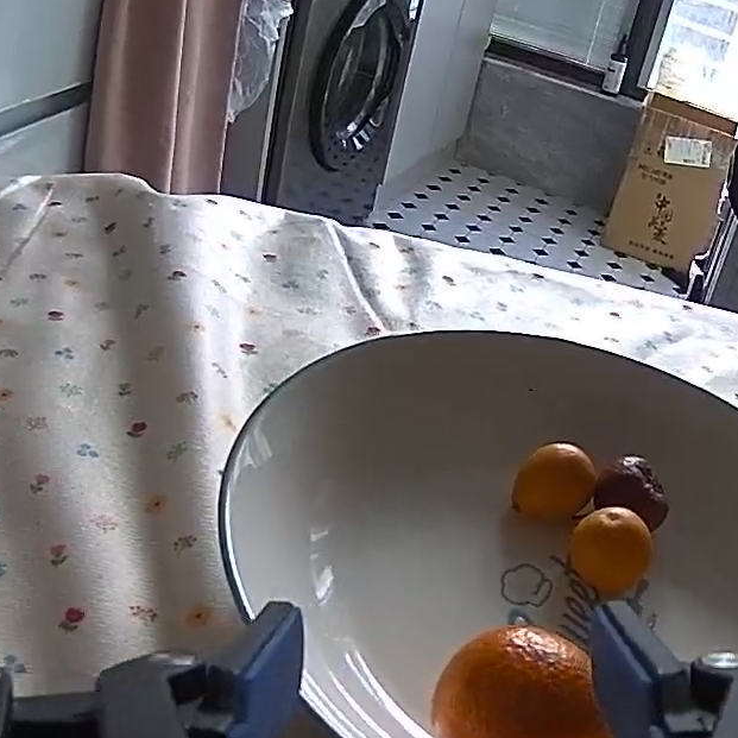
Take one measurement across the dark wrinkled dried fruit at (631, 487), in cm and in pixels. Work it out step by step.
Real span ~ 2.4 cm
Opposite edges: (600, 475), (667, 502)
Span in the image = sqrt((667 - 600)**2 + (502 - 475)**2) = 72 px
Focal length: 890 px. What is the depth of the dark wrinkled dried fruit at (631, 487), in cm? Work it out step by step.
Depth = focal length * real span / span in the image = 890 * 2.4 / 72 = 29.7 cm
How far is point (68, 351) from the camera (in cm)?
31.3
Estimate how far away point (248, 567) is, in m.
0.204
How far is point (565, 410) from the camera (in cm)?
31.5
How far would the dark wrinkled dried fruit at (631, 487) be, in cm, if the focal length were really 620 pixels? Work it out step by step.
Depth = focal length * real span / span in the image = 620 * 2.4 / 72 = 20.7 cm
